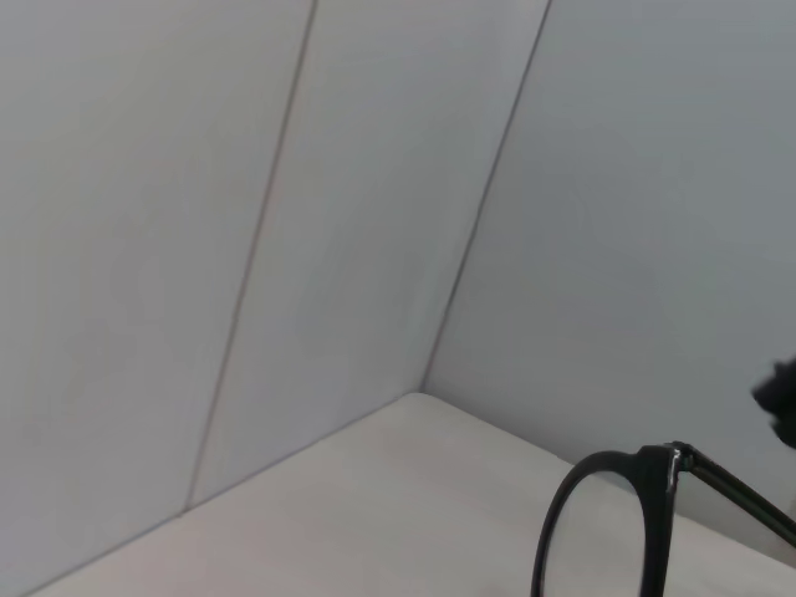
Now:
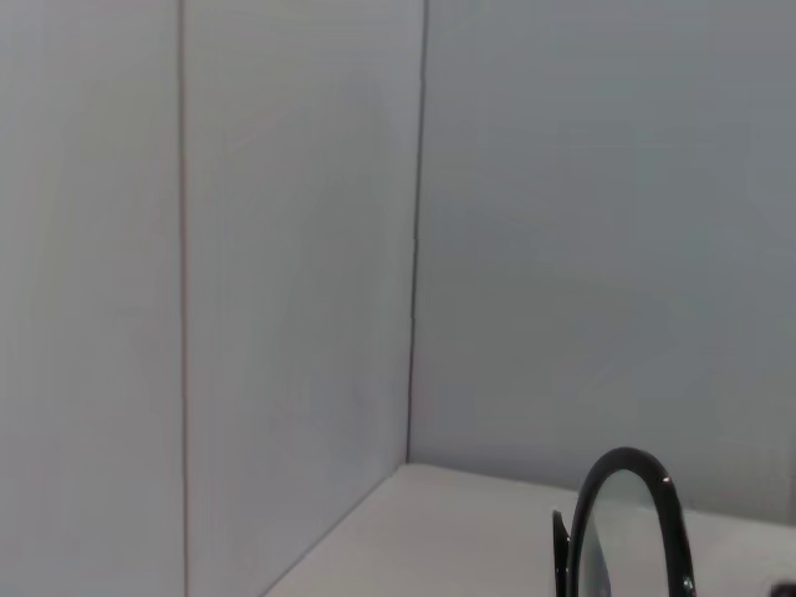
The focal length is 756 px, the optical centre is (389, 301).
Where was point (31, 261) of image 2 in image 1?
[155, 76]
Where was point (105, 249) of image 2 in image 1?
[222, 88]
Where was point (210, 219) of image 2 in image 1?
[321, 93]
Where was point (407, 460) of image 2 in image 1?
[420, 388]
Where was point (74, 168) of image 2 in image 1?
out of view
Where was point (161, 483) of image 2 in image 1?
[205, 332]
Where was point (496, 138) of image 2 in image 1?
[605, 102]
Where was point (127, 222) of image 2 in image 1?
[248, 68]
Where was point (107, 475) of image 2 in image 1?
[162, 308]
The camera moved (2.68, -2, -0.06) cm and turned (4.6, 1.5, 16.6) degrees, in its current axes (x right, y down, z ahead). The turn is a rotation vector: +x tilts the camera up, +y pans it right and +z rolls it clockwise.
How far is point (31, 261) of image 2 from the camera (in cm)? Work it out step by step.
In image 1: (155, 76)
Lens distortion: small
Corrected for the turn = (155, 76) rotated by (-4.6, -1.5, -16.6) degrees = (92, 216)
Parallax in x = 92 - 31 = 61 px
Pixels from centre = 92 - 389 = -297 px
Depth = (focal length * move right - pixels from centre * move ahead) / parallax = (756 * 2.68 - (-297) * (-0.06)) / 61 = (2026.08 - 17.82) / 61 = 2008.26 / 61 = 32.9 cm
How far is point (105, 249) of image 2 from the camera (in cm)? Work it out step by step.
In image 1: (222, 88)
Lens distortion: small
Corrected for the turn = (222, 88) rotated by (-4.6, -1.5, -16.6) degrees = (159, 209)
Parallax in x = 159 - 105 = 54 px
Pixels from centre = 159 - 389 = -230 px
Depth = (focal length * move right - pixels from centre * move ahead) / parallax = (756 * 2.68 - (-230) * (-0.06)) / 54 = (2026.08 - 13.8) / 54 = 2012.28 / 54 = 37.3 cm
